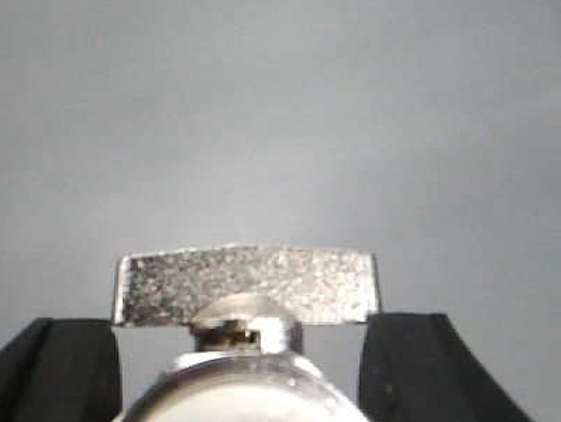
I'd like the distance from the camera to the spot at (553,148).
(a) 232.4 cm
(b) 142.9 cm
(b)
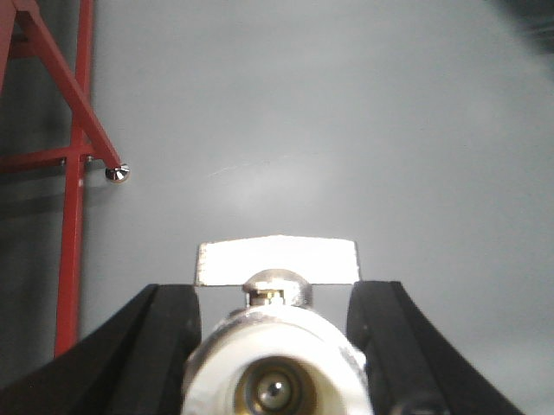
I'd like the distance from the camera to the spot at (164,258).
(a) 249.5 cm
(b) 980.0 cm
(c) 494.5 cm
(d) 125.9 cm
(d)
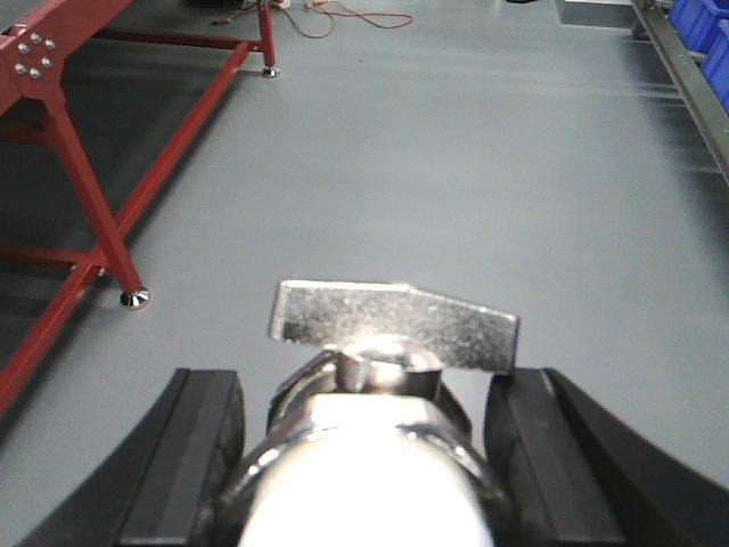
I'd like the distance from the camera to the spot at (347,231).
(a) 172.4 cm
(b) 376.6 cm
(a)
